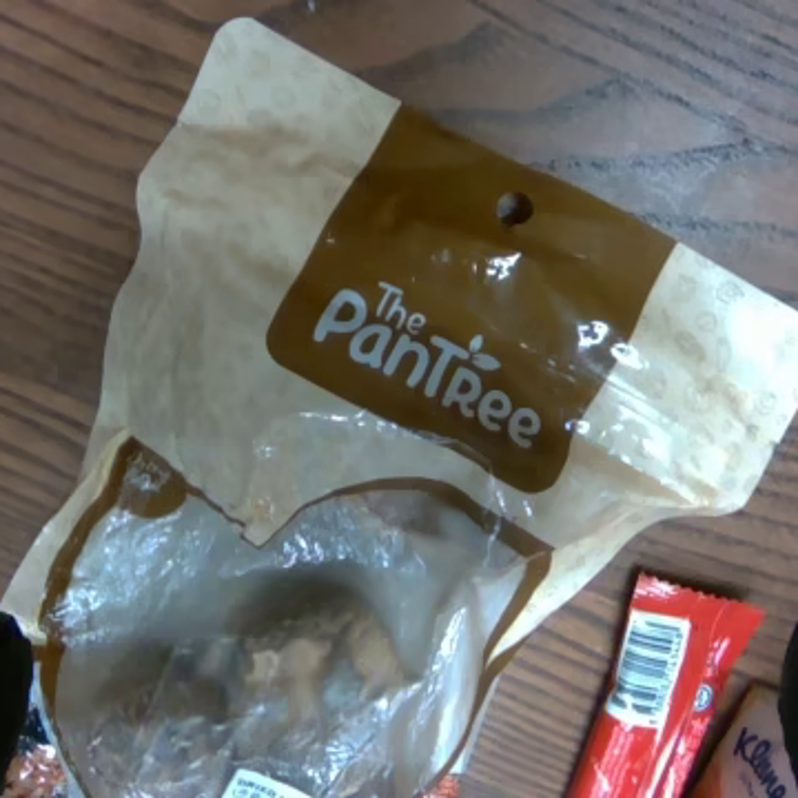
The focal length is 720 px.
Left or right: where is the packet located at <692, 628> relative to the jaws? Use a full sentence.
From the hand's current position, the packet located at <692, 628> is to the right.
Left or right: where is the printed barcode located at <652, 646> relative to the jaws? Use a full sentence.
From the hand's current position, the printed barcode located at <652, 646> is to the right.
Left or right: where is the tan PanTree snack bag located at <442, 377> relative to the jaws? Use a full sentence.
From the hand's current position, the tan PanTree snack bag located at <442, 377> is to the right.
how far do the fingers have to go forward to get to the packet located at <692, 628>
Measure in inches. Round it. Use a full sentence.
Counting only the direction the gripper points, the packet located at <692, 628> is ahead of the jaw tips by 3 inches.
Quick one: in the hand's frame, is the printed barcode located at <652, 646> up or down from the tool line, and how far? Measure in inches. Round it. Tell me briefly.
It's 3 inches down in the gripper's frame.
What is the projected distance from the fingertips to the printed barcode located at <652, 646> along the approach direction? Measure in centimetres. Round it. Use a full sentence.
To be level with the printed barcode located at <652, 646>, the gripper must still advance 7 centimetres.
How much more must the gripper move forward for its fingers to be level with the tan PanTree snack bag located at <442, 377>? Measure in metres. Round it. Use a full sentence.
In the gripper's forward direction, the gap from the tips to the tan PanTree snack bag located at <442, 377> measures 0.07 metres.
